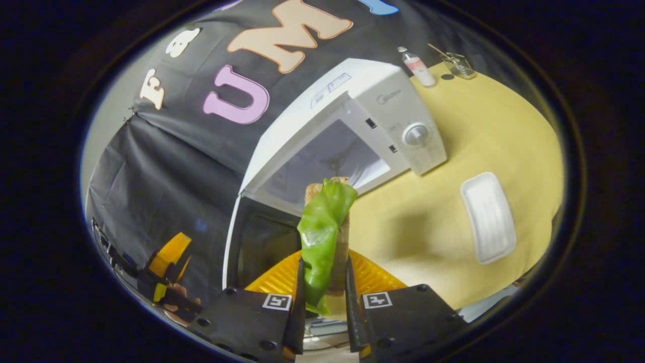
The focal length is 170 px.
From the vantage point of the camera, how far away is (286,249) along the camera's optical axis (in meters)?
0.364

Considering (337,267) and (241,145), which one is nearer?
(337,267)

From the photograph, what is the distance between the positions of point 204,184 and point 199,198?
0.095 m

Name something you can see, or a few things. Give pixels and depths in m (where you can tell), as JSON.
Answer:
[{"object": "wire basket", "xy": [458, 60]}, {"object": "swung-open microwave door", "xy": [262, 247], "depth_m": 0.315}, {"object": "empty white tray", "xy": [488, 217]}, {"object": "food", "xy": [322, 232], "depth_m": 0.112}, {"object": "bottle", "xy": [416, 66]}]

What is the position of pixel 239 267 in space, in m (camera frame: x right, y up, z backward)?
(-0.162, -0.181, -0.243)

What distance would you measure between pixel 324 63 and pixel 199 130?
68.6 centimetres

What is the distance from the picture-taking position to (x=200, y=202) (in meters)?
0.692

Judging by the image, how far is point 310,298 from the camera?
0.282ft

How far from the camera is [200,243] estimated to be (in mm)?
765

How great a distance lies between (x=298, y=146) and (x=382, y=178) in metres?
0.209

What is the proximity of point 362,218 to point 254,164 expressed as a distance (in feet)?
1.002

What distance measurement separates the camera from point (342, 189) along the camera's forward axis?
129mm

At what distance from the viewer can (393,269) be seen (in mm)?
261

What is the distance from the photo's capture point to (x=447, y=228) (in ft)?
0.726

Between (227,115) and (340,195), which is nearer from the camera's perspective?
(340,195)

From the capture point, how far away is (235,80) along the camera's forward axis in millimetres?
423

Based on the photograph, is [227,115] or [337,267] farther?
[227,115]

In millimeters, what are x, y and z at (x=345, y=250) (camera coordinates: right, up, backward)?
(18, -60, -120)
